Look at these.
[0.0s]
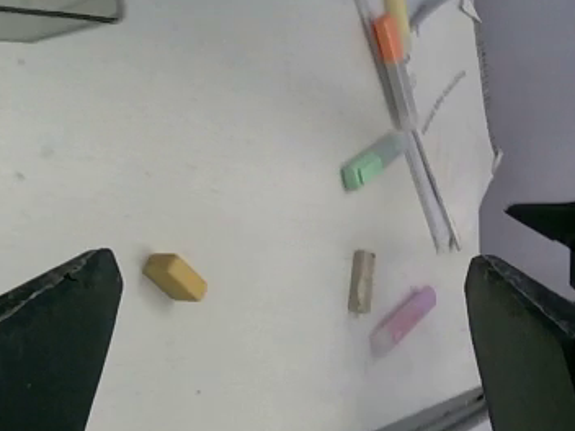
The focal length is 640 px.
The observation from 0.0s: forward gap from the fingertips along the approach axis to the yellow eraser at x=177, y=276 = 11.0 centimeters
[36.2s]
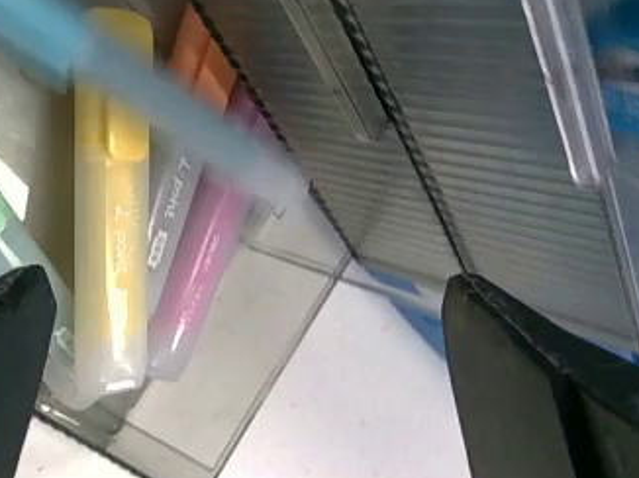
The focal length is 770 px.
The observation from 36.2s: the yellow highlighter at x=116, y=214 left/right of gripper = left
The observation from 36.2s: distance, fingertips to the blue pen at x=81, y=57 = 9.5 centimeters
